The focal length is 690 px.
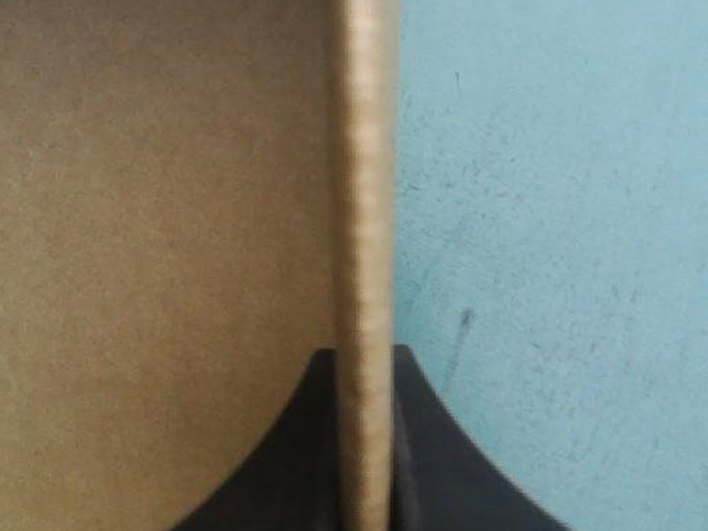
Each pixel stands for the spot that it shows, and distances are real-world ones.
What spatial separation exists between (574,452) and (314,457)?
314 millimetres

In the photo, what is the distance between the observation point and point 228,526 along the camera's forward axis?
0.07 metres

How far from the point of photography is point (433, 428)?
0.09 m

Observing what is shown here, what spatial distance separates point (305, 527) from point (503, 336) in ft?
1.05

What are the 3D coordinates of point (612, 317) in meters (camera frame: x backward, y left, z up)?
(-0.378, -0.139, -0.028)

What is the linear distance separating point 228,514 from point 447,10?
39.6 cm

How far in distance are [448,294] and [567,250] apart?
7.1cm

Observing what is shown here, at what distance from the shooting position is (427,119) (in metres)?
0.41

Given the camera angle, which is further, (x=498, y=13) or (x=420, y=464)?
(x=498, y=13)

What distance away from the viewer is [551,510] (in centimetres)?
36.2

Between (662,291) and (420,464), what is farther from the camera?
(662,291)

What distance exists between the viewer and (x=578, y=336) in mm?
377

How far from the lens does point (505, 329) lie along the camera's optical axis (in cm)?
38.0

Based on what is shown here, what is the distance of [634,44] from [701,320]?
16.5 centimetres

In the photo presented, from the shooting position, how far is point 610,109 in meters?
0.40

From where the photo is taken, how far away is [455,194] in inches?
15.61

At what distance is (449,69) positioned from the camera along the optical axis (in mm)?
411

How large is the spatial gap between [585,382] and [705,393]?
0.06 m

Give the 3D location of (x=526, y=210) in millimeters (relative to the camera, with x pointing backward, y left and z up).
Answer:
(-392, -98, 32)

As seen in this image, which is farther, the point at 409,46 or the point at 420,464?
the point at 409,46

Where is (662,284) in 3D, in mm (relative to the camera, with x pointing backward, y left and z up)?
(-380, -167, -10)
